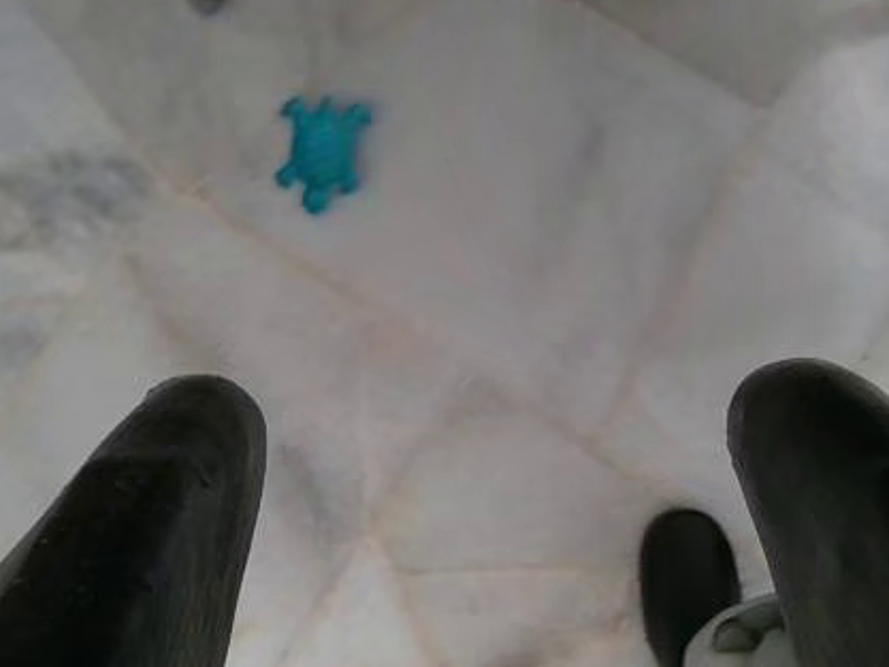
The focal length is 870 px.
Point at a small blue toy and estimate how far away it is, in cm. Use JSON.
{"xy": [322, 163], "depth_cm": 66.1}
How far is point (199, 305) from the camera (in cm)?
68.4
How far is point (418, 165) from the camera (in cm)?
67.1
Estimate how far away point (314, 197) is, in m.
0.665
